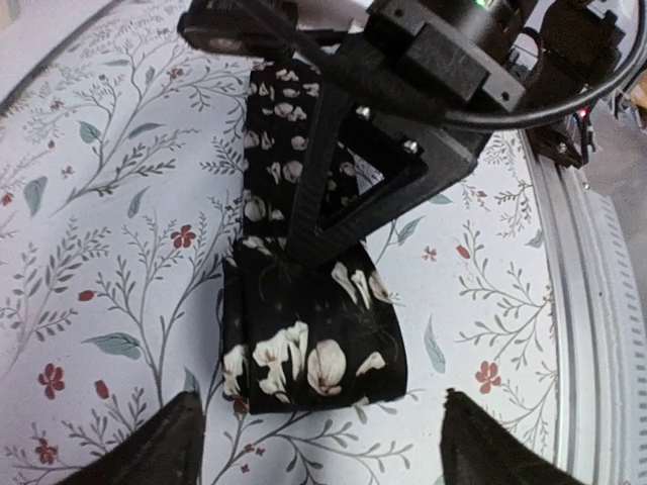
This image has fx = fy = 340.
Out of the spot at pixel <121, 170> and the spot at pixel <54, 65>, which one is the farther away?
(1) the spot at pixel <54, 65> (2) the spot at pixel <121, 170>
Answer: 1
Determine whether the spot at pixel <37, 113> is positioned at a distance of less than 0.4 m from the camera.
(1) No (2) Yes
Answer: 2
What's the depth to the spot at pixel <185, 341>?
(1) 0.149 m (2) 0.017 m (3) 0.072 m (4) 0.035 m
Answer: 1
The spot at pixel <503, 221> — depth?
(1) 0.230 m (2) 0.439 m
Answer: 1
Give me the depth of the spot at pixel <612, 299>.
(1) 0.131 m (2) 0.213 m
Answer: 2
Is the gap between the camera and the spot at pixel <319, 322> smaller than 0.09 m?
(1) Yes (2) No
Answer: 2
